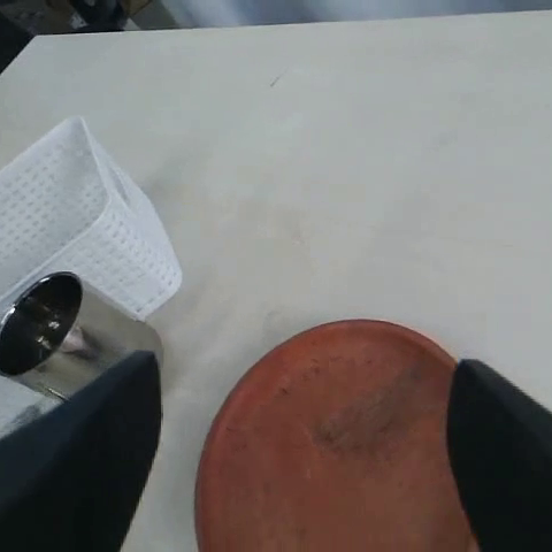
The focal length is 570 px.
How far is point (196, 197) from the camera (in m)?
0.46
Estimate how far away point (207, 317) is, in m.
0.38
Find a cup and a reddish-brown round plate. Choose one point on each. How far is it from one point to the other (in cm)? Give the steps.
Cup: pixel (78, 339), depth ≈ 32.4 cm
Reddish-brown round plate: pixel (327, 457), depth ≈ 27.7 cm
Gap in the image plane ≈ 14.7 cm
Depth gap = 32.4 - 27.7 = 4.7 cm
Distance = √(gap in the image plane² + depth gap²) = √(14.7² + 4.7²) = 15.4 cm
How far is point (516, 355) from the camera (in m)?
0.27
